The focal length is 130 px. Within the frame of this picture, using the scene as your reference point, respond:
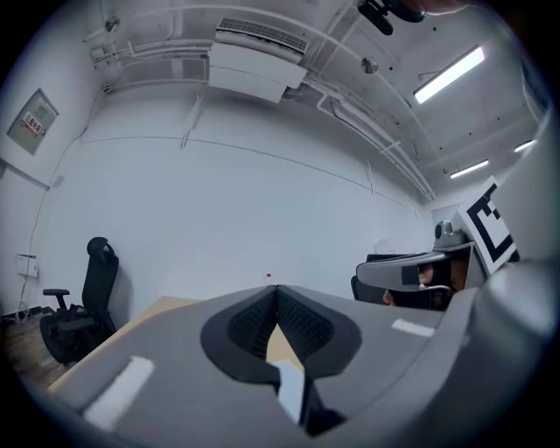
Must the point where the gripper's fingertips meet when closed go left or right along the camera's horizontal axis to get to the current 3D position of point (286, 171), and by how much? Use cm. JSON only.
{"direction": "right", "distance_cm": 8.8}

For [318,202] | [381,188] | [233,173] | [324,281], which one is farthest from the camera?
[381,188]

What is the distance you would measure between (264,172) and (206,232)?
0.751 metres

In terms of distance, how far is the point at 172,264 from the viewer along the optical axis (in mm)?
802

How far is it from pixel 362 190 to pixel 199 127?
2288 millimetres

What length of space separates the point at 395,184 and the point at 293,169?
9.307 ft

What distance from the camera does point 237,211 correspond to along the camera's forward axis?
41.87 inches

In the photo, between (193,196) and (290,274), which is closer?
(193,196)

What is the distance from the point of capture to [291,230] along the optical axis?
1.210 m

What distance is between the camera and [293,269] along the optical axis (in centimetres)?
114.4

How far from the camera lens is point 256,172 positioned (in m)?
1.195

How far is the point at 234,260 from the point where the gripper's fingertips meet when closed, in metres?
0.969

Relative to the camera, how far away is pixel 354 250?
1.477 meters

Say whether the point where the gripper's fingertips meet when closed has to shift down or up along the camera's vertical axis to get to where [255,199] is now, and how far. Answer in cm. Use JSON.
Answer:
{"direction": "up", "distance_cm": 24.5}

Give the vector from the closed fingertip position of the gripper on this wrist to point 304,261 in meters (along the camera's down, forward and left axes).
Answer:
(0.319, 1.086, -0.243)

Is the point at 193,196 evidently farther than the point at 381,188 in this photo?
No

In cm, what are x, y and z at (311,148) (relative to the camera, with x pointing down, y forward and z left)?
(-95.0, 154.7, -43.5)

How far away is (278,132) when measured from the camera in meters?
1.407

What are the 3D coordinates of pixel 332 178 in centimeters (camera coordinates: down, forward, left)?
(-55.8, 156.6, -69.8)

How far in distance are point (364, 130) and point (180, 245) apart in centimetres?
251.6

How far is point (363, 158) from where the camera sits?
80.13 inches

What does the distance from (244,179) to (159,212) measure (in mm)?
759

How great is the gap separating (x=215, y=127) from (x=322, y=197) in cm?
139.2

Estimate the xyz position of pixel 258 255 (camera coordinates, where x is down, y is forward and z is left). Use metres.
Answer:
(0.275, 1.057, 0.154)

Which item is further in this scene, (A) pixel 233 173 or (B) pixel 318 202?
(B) pixel 318 202

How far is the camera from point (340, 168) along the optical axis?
1.689m

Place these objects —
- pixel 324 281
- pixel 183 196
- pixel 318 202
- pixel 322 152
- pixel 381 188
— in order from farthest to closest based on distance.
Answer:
pixel 381 188 > pixel 322 152 > pixel 318 202 > pixel 324 281 > pixel 183 196
